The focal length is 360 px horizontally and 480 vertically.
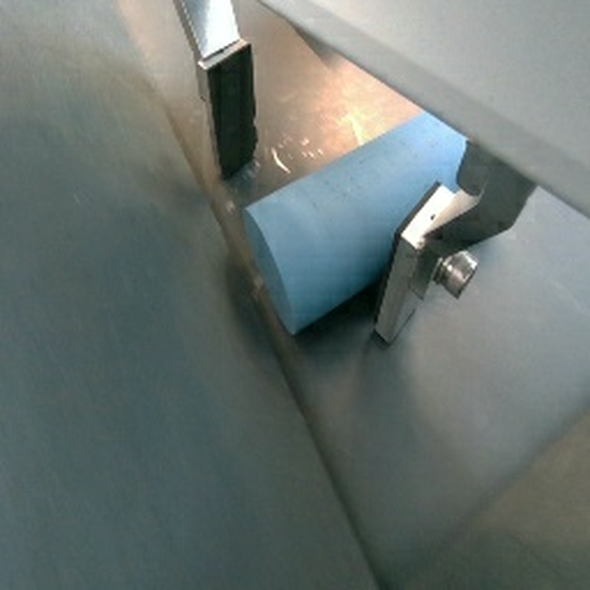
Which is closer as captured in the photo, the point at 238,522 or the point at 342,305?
the point at 238,522

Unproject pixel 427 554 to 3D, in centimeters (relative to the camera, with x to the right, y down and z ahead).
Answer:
(3.9, 5.5, 10.1)

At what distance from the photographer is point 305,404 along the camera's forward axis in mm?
122

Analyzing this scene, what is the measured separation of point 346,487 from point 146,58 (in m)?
0.209

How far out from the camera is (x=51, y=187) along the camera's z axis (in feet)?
0.316

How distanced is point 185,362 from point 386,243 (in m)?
0.075

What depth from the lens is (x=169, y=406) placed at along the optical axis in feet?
0.266

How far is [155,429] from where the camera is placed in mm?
75

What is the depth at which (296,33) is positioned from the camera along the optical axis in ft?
0.711

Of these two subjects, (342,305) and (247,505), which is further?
(342,305)

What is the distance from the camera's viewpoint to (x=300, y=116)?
7.24 inches

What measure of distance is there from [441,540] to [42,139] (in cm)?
14.6

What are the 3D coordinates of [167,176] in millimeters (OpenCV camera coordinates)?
(-47, -34, 138)

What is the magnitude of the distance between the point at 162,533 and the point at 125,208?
0.075 m

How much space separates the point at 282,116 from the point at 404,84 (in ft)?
0.404

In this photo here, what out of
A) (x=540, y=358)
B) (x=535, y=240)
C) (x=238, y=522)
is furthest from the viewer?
(x=535, y=240)

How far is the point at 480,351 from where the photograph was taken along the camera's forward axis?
4.98 inches

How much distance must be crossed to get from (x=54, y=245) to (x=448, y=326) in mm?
125

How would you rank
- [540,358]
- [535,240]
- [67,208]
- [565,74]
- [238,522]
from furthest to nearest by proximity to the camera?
[535,240], [540,358], [67,208], [238,522], [565,74]

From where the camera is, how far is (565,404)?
0.117 meters

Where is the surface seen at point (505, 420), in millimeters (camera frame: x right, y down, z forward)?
(71, 31, 116)

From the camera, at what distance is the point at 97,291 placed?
0.284 ft

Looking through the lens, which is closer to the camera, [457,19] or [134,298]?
[457,19]
